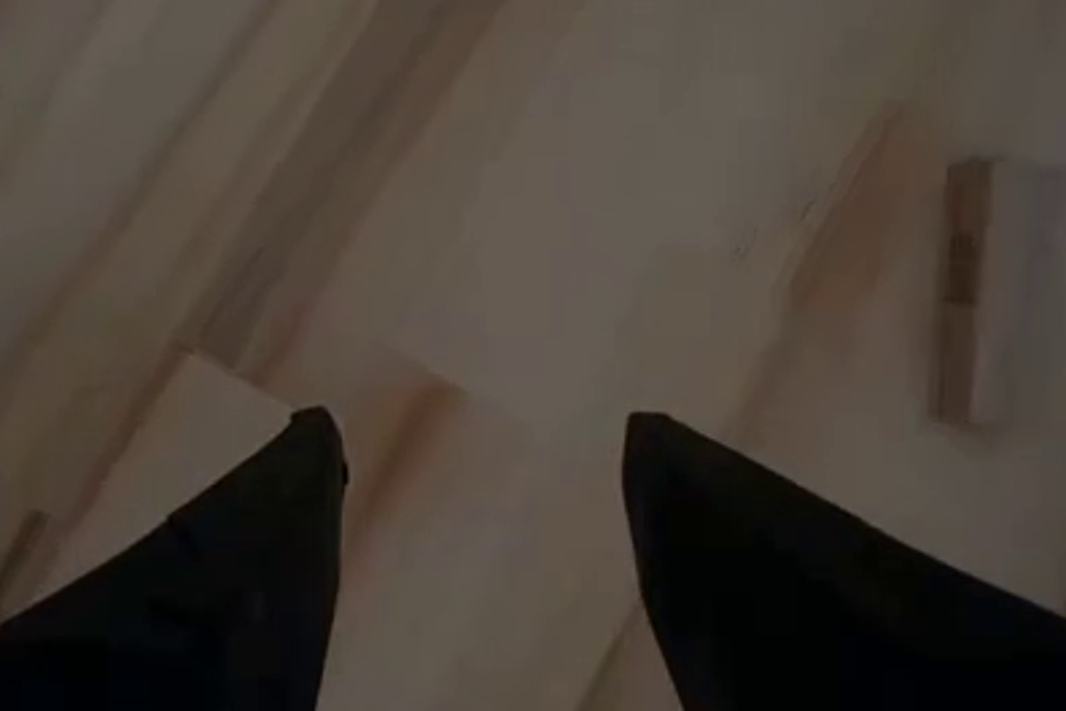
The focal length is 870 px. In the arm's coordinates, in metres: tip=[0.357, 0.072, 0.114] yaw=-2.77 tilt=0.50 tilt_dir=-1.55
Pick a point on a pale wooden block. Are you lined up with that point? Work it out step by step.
Pale wooden block: pixel (1005, 192)
Going straight down, the gripper lands at: (373, 438)
Gap right in the image ≈ 0.175 m
Gap up in the image ≈ 0.067 m
Image right, in the arm's axes = (cos(yaw), sin(yaw)) = (cos(-2.77), sin(-2.77)) = (-0.932, -0.363)
Image up, in the arm's axes = (-sin(yaw), cos(yaw)) = (0.363, -0.932)
Move = gap right × image right + gap up × image up = 0.175 × (-0.932, -0.363) + 0.067 × (0.363, -0.932) = (-0.139, -0.126) m
Goal = tip + move = (0.357, 0.072) + (-0.139, -0.126) = (0.218, -0.054) m
Length of the move = √((-0.139)² + (-0.126)²) = 0.188 m
Lined up (within 0.02 m)? 0.188 ≥ 0.02, so no
